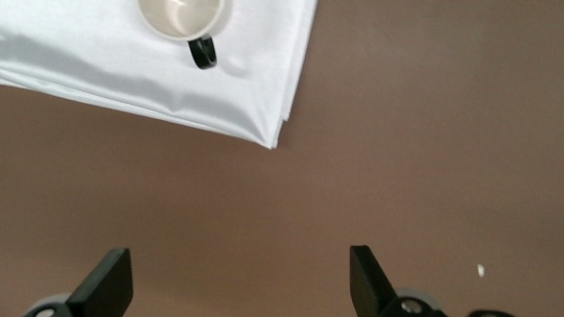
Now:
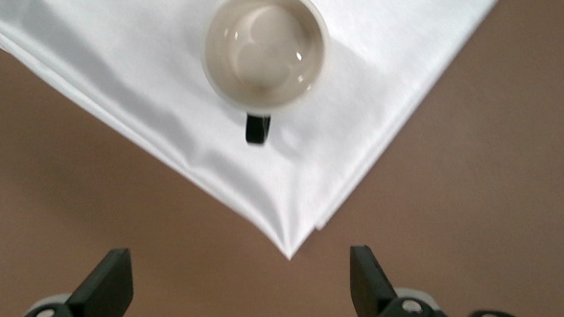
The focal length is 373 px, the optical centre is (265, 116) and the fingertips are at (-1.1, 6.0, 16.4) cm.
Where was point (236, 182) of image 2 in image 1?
[211, 109]
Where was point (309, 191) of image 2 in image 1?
[265, 93]
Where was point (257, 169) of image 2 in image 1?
[223, 94]
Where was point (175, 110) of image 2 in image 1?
[148, 76]
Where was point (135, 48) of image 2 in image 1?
[102, 43]
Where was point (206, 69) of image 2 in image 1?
[151, 28]
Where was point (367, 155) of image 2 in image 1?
[295, 48]
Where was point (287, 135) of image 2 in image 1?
[234, 61]
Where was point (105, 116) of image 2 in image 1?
[100, 101]
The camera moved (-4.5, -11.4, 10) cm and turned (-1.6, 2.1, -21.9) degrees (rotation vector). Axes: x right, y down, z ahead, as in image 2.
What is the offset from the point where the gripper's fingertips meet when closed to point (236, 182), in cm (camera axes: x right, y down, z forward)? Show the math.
Same point in image 1: (211, 109)
Lens distortion: small
Without the rotation = (211, 109) rotated by (1.6, -2.1, 21.9) degrees = (206, 76)
Parallax in y = 76 - 182 = -106 px
Pixels from centre = 76 - 116 = -40 px
Depth = (focal length * move down - pixels from centre * move ahead) / parallax = (373 * (-11.4) - (-40) * 10) / (-106) = (-4252.2 - (-400)) / (-106) = -3852.2 / (-106) = 36.3 cm
Right of the camera = (x - centre x) * depth / focal length = (236 - 265) * 36.3 / 373 = -2.8 cm
Down from the camera = (y - centre y) * depth / focal length = (182 - 116) * 36.3 / 373 = 6.4 cm
Offset = (right, down, depth) - fingertips = (-2.8, 6.4, 36.3) - (-1.1, 6.0, 16.4) = (-1.7, 0.4, 19.9) cm
If I closed now, would that point be between the fingertips? no
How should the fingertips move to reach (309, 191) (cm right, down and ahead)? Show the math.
Same point in image 1: (265, 93)
Lens distortion: small
Without the rotation = (265, 93) rotated by (1.6, -2.1, 21.9) degrees = (262, 82)
Parallax in y = 82 - 191 = -109 px
Pixels from centre = 82 - 116 = -34 px
Depth = (focal length * move down - pixels from centre * move ahead) / parallax = (373 * (-11.4) - (-34) * 10) / (-109) = (-4252.2 - (-340)) / (-109) = -3912.2 / (-109) = 35.9 cm
Right of the camera = (x - centre x) * depth / focal length = (309 - 265) * 35.9 / 373 = 4.2 cm
Down from the camera = (y - centre y) * depth / focal length = (191 - 116) * 35.9 / 373 = 7.2 cm
Offset = (right, down, depth) - fingertips = (4.2, 7.2, 35.9) - (-1.1, 6.0, 16.4) = (5.3, 1.2, 19.5) cm
If I closed now, would that point be between the fingertips? no
